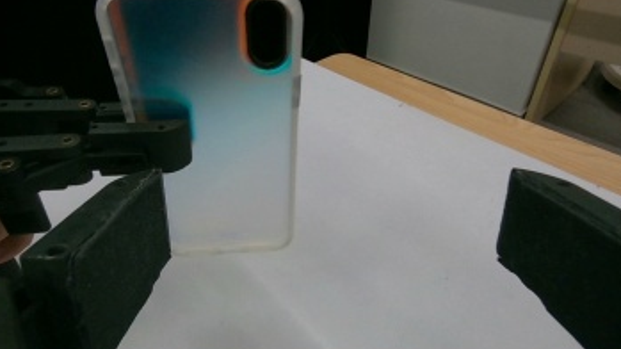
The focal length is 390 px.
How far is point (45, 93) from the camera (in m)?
0.182
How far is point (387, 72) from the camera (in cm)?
57.6
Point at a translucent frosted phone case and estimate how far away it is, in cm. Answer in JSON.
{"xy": [175, 24], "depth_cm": 14.5}
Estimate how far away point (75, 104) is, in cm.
17.9
